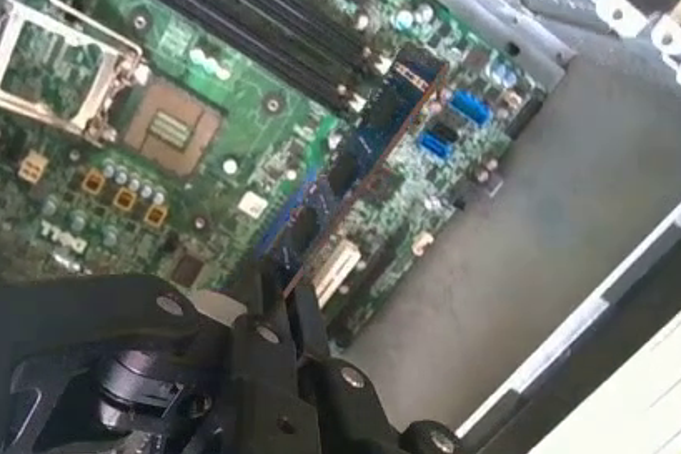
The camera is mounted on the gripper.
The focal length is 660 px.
[request] A hand reaching in from which edge of the photo is more likely to knock the green motherboard located at <173, 193>, left or right?
[reply] Left.
[request] Sweeping your eyes across from the left edge, would the green motherboard located at <173, 193> be seen before or after the midpoint?
[reply] Before.
